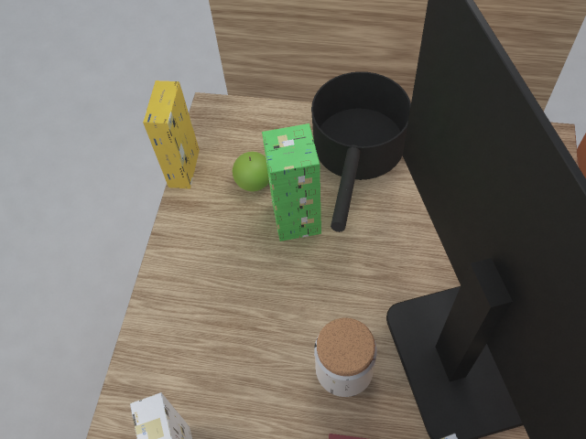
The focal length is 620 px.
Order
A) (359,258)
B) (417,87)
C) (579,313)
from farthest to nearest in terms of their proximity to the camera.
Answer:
(359,258)
(417,87)
(579,313)

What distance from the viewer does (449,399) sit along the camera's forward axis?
0.883 meters

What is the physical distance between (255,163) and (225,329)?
0.282 meters

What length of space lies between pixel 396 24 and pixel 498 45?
0.732 meters

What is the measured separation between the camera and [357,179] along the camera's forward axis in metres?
1.097

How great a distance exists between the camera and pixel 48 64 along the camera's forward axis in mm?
2552

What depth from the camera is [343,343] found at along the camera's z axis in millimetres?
833

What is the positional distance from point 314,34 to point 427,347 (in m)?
0.721

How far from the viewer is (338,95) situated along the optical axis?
3.730ft

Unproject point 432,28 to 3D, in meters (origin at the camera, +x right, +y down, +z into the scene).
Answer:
(0.157, -0.215, 0.702)

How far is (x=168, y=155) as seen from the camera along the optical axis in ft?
3.357

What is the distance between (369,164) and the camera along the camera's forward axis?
1056mm

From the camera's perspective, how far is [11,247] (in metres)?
2.106

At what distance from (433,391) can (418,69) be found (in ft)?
1.478

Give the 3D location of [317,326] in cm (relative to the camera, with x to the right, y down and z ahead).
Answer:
(3.7, 16.6, 96.0)

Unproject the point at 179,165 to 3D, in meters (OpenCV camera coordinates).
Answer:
(-0.191, -0.091, 1.045)

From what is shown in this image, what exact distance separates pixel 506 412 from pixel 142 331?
551 mm

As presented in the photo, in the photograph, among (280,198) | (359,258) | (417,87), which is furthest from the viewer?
(359,258)

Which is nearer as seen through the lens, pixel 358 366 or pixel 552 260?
pixel 552 260

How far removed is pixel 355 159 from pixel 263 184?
16.8 cm

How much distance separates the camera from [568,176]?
501 millimetres

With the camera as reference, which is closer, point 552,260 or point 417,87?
point 552,260
